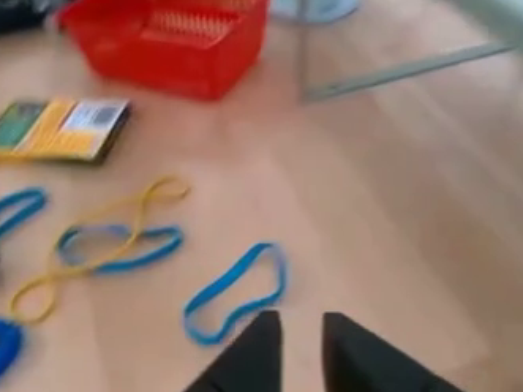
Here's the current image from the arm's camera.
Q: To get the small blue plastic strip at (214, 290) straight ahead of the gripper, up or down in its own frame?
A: down
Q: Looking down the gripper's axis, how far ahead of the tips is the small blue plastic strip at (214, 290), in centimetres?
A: approx. 16.3 centimetres
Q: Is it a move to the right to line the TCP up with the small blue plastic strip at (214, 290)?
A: no
